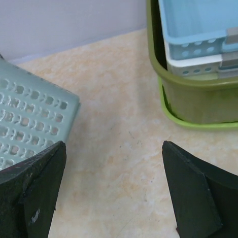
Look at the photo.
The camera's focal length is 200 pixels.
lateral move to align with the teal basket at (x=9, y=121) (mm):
168 to the left
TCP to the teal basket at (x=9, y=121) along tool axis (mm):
111
